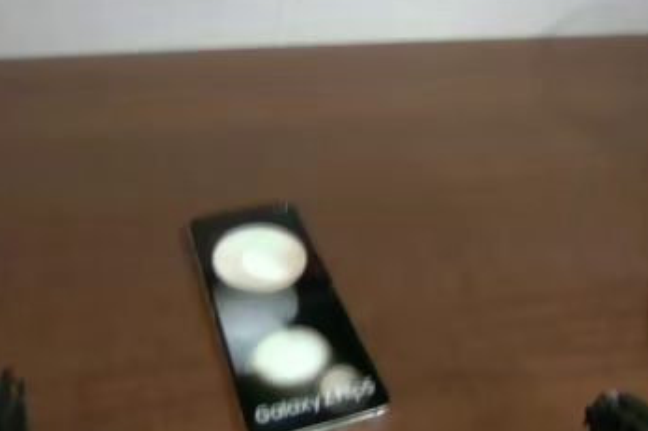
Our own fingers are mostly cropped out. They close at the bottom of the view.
Determine the axial distance between the fingertips and the phone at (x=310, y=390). (Unit: cm) A rough figure will do. Number only. -> 16
